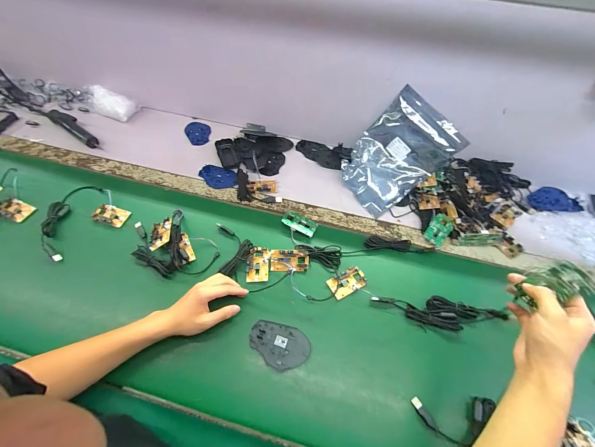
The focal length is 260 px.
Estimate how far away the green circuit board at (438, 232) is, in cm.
59.9
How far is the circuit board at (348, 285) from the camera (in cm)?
52.9
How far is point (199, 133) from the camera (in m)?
0.78
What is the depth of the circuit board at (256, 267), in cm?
54.4
